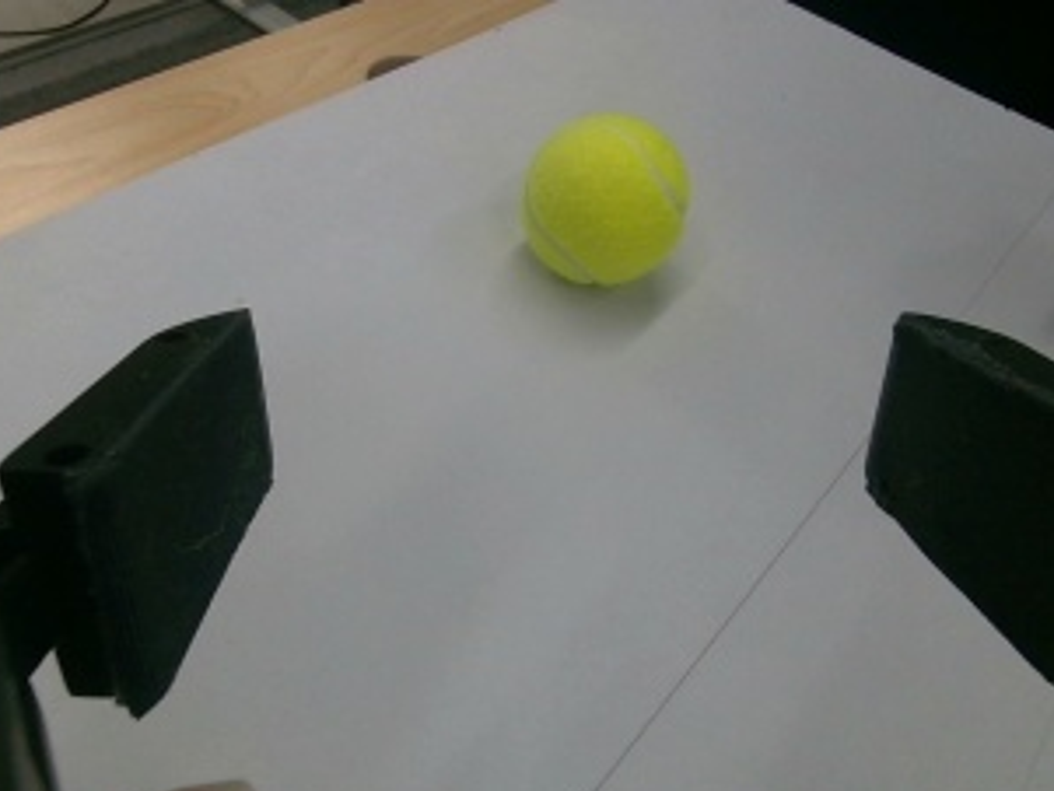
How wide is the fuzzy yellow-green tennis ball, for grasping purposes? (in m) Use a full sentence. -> The fuzzy yellow-green tennis ball is approximately 0.061 m in width.
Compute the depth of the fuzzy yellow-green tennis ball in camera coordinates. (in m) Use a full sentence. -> From the viewpoint of this photo, the fuzzy yellow-green tennis ball is 0.277 m away.
